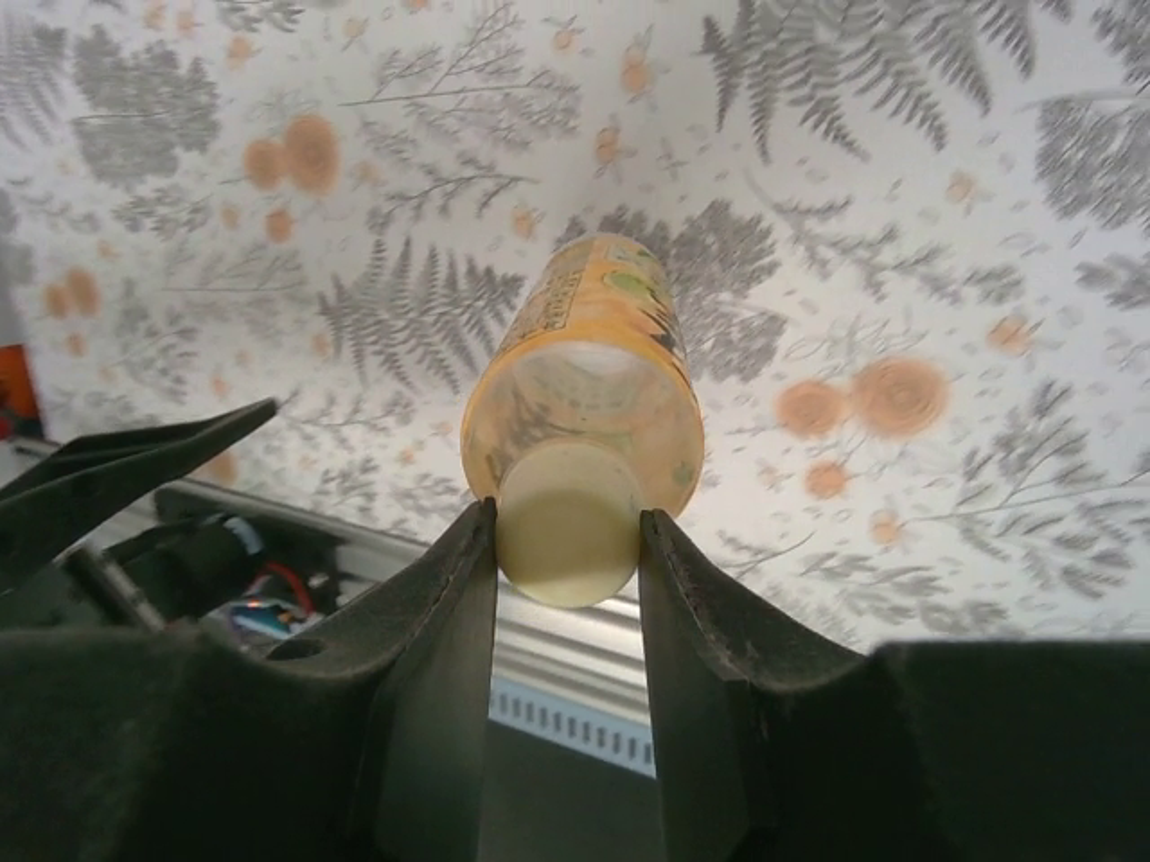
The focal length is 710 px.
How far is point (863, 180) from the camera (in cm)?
31.2
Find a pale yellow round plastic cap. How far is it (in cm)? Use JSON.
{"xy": [568, 494], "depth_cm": 14.0}
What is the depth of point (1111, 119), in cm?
27.0
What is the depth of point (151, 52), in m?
0.463
